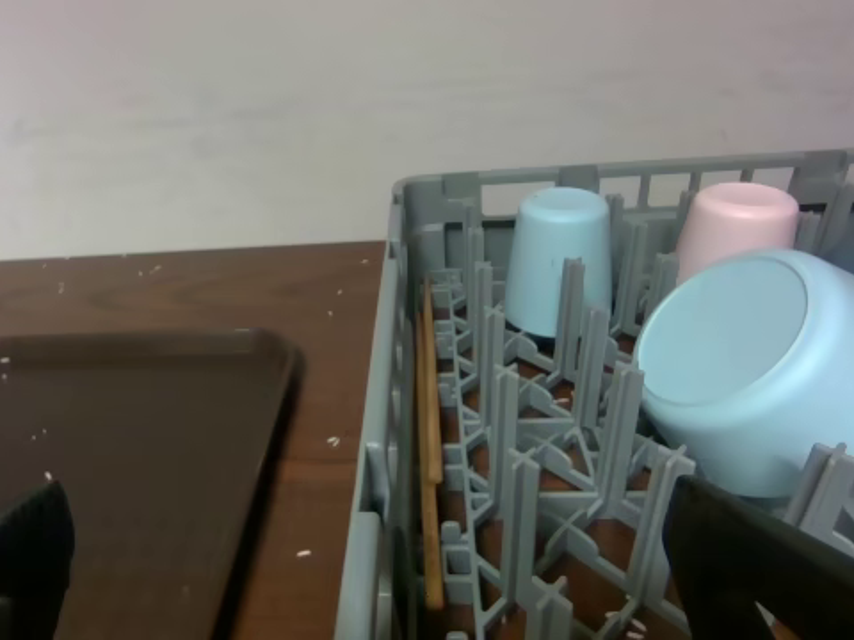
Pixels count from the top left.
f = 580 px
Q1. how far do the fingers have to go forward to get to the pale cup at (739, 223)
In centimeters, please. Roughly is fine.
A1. 25 cm

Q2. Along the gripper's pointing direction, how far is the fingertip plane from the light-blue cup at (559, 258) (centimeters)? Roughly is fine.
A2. 27 cm

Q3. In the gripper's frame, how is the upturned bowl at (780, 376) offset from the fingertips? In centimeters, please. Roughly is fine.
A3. right by 16 cm, then down by 4 cm, then forward by 12 cm

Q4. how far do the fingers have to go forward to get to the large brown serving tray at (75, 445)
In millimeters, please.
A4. 230 mm

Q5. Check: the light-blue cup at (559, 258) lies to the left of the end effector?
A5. nope

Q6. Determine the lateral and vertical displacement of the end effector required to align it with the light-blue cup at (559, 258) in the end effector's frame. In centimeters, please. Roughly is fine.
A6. right by 12 cm, then down by 5 cm

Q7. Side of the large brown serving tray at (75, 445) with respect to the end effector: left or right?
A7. left

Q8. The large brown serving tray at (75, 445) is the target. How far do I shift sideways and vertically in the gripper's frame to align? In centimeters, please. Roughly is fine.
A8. left by 19 cm, then down by 16 cm

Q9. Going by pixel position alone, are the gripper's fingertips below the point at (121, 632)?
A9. nope

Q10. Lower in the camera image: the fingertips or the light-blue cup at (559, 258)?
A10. the fingertips

